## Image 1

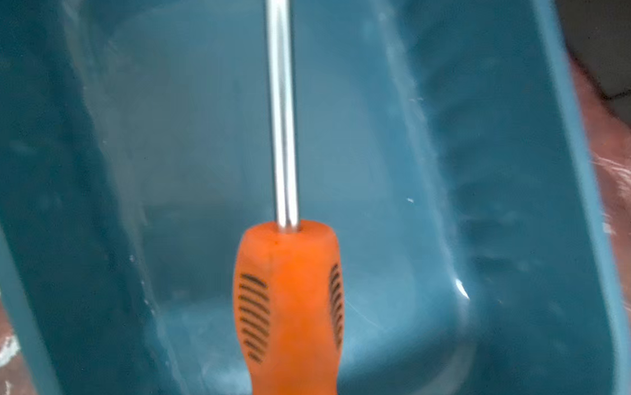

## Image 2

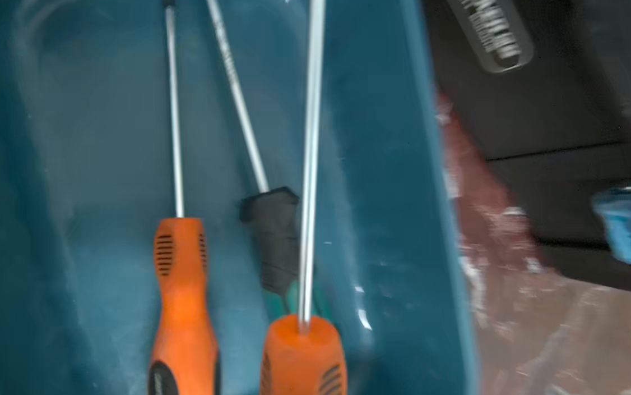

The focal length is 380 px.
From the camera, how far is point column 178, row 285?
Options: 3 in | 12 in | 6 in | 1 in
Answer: 6 in
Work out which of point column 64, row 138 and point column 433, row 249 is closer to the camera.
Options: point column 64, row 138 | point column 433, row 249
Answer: point column 64, row 138
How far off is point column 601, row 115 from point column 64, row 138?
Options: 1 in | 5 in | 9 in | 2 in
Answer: 9 in
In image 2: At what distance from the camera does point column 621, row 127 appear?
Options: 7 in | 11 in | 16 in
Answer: 7 in
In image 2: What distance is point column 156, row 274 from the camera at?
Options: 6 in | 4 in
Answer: 6 in
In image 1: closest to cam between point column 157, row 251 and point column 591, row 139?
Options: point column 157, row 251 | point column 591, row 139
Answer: point column 157, row 251
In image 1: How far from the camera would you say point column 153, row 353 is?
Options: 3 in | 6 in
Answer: 6 in
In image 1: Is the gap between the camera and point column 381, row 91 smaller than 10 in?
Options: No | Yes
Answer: Yes
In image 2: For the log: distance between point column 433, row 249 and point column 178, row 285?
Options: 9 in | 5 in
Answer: 5 in
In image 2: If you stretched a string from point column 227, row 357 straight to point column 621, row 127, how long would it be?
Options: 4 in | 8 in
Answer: 8 in
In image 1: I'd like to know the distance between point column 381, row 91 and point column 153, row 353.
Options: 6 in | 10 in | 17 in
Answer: 6 in
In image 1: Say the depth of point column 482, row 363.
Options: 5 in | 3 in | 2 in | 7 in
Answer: 7 in
